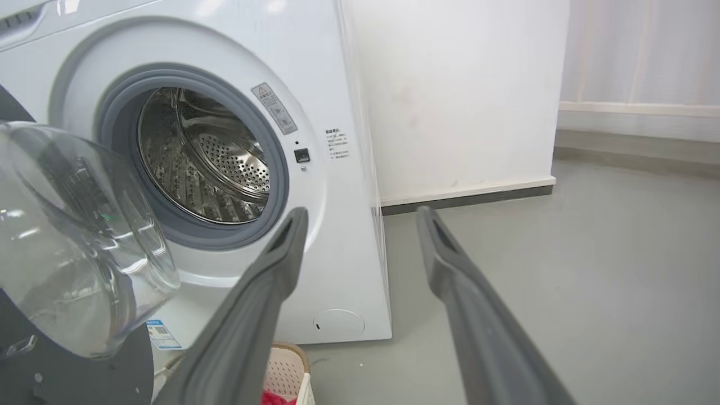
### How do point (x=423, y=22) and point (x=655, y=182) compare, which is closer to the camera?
Point (x=423, y=22).

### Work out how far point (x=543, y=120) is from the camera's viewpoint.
Approximately 966 mm.

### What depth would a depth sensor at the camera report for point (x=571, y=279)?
Approximately 720 mm.

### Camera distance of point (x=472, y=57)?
Approximately 882 mm.

